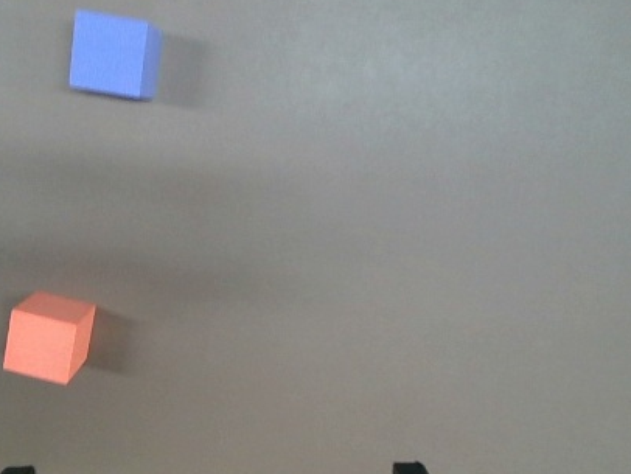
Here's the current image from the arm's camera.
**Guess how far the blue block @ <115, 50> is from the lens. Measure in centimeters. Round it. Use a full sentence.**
The blue block @ <115, 50> has a depth from the camera of 49 centimeters.

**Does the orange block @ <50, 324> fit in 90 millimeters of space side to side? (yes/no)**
Yes

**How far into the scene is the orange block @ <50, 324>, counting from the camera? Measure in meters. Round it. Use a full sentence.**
In camera coordinates, the orange block @ <50, 324> has a depth of 0.55 meters.

